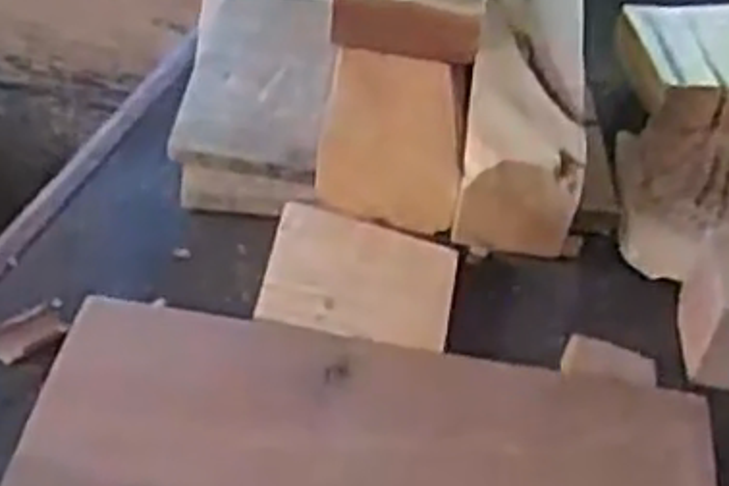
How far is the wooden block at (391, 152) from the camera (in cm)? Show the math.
Edges: (405, 56), (379, 221)
Real span ≈ 6.5 cm
Apparent span = √((405 - 379)² + (221 - 56)²) = 167 px
Focal length ≈ 1230 px
Distance = focal length × real span / apparent span = 1230 × 6.5 / 167 = 47.9 cm
